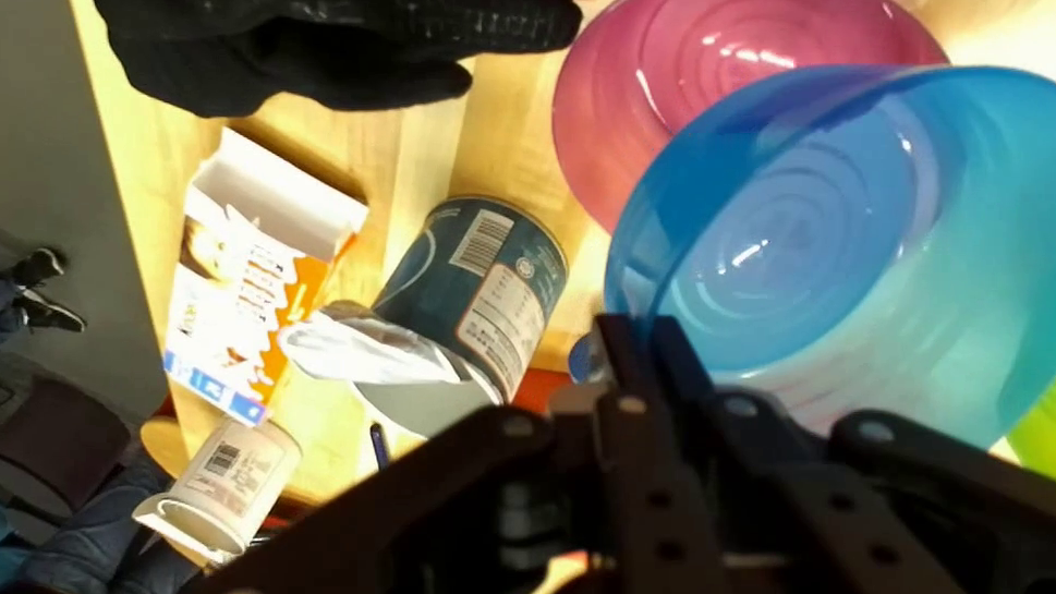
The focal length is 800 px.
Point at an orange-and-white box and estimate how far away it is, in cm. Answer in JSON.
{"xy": [271, 222], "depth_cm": 40.2}
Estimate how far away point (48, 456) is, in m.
3.962
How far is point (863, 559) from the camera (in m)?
0.086
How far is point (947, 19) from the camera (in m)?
0.239
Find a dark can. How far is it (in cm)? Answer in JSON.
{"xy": [480, 277], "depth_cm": 33.5}
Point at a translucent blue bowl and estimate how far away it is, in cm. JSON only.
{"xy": [868, 233], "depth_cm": 19.6}
